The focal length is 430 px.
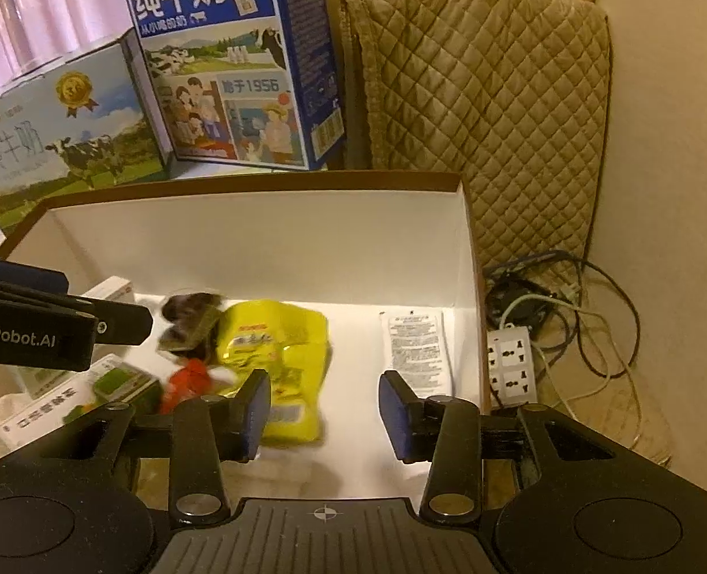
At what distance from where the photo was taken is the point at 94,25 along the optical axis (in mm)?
1039

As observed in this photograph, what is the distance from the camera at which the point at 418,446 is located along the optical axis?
9.9 cm

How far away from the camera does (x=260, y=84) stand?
1.398 feet

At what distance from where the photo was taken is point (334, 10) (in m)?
0.473

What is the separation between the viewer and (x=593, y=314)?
68.7 cm

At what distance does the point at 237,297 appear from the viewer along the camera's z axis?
35.3 cm

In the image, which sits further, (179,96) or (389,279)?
(179,96)

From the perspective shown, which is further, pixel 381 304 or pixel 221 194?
pixel 381 304

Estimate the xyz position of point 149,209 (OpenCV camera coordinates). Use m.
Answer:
(-0.152, -0.058, 0.295)

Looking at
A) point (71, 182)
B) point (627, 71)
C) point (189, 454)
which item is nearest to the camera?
point (189, 454)

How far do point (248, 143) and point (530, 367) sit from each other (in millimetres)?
475

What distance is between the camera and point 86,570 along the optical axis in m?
0.038

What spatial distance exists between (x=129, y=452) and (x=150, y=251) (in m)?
0.289

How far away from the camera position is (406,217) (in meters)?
0.272

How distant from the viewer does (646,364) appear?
60.5cm

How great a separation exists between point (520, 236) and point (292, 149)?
43.5cm

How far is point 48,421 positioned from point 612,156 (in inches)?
31.78

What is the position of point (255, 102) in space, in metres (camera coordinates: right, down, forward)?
(-0.108, -0.207, 0.444)

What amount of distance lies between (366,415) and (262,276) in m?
0.134

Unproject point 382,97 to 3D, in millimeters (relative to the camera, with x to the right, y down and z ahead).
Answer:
(40, -247, 528)

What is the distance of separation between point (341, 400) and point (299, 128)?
30.5 centimetres

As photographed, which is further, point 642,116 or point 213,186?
point 642,116

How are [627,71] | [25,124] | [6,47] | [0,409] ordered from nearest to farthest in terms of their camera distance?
1. [0,409]
2. [25,124]
3. [627,71]
4. [6,47]
